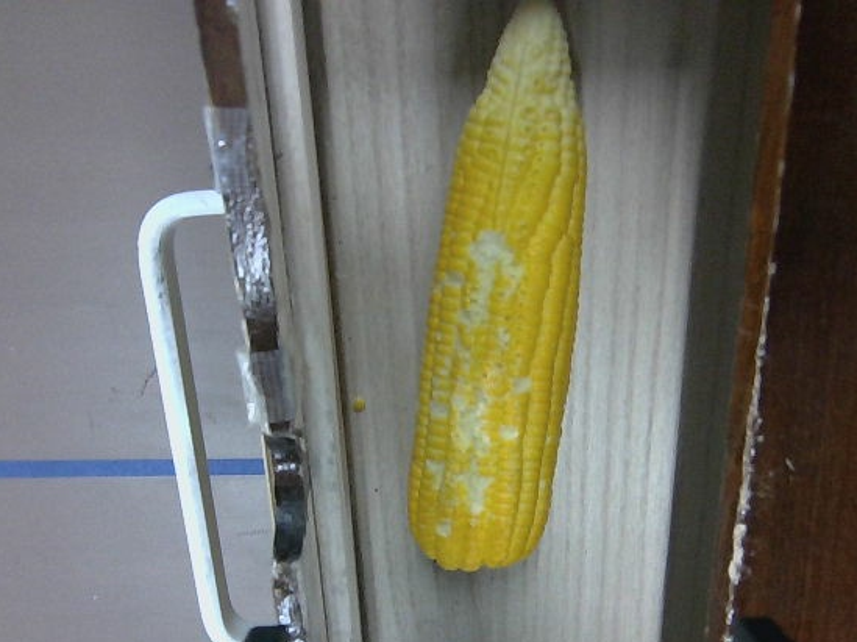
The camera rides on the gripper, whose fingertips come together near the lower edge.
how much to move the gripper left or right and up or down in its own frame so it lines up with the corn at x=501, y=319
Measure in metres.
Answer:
right by 0.003 metres / up by 0.068 metres
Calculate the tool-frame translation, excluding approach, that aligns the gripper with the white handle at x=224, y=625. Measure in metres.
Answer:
left by 0.094 metres / down by 0.042 metres
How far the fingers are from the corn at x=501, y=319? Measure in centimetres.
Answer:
9.8 centimetres
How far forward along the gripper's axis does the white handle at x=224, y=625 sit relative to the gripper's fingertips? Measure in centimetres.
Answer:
9.5 centimetres
